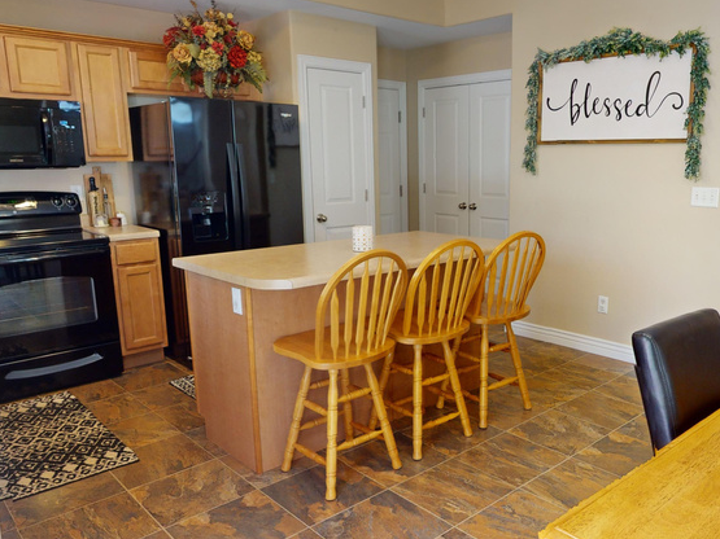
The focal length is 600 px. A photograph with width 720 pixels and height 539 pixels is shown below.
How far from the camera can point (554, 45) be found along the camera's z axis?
13.0 ft

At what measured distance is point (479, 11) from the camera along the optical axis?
14.5 ft

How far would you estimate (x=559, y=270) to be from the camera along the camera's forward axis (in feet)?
13.8

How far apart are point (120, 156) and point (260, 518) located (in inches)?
108

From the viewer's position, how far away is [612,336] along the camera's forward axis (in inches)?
155

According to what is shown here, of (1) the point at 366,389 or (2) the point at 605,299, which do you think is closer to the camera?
(1) the point at 366,389

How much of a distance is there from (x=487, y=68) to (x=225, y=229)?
2.62m

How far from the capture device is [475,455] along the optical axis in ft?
8.94

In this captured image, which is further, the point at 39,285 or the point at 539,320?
the point at 539,320

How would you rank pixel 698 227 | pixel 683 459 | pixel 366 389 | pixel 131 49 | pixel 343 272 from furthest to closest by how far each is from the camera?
pixel 131 49 > pixel 698 227 > pixel 366 389 > pixel 343 272 > pixel 683 459

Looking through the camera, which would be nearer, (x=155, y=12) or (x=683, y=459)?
(x=683, y=459)

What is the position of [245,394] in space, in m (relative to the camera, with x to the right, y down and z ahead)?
(-0.47, 0.54, 2.71)

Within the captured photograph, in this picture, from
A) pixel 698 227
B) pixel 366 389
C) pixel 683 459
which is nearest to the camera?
pixel 683 459

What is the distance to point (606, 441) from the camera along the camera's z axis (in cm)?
276

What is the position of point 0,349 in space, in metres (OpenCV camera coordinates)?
(-1.96, 0.44, 3.69)

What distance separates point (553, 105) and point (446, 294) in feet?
6.82

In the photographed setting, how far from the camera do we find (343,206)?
4702 mm

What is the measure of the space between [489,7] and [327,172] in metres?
1.71

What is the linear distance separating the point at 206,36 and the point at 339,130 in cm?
109

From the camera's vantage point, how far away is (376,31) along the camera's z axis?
488cm

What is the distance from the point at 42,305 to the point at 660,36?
394cm

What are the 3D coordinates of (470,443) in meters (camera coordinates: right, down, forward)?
(0.54, 0.84, 2.84)

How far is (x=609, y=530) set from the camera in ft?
3.13
